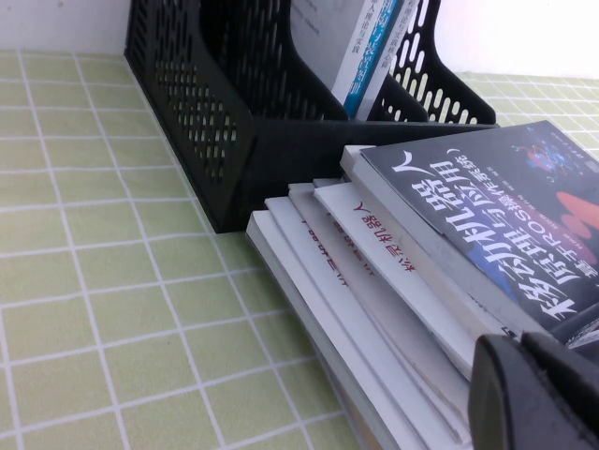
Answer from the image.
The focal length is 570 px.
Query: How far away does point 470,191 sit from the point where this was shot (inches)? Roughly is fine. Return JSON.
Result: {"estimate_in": 16}
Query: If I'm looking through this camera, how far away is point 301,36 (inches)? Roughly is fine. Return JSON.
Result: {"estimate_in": 18}
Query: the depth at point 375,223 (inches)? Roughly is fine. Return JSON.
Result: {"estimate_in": 15}
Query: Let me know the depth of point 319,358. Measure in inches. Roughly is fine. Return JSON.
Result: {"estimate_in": 15}
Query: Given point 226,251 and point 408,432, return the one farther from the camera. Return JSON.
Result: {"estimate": "point 226,251"}
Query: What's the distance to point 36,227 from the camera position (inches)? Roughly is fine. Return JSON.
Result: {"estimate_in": 15}
